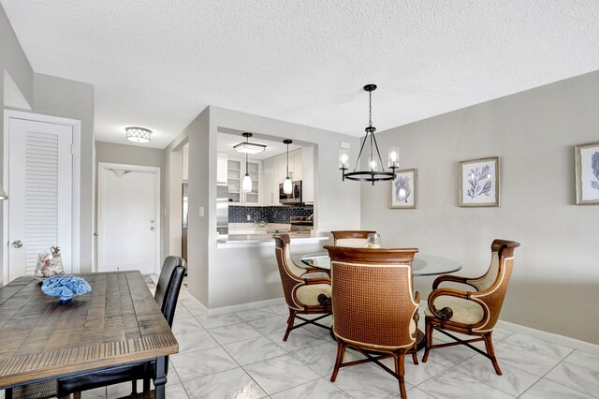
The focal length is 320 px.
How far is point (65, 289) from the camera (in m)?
1.625
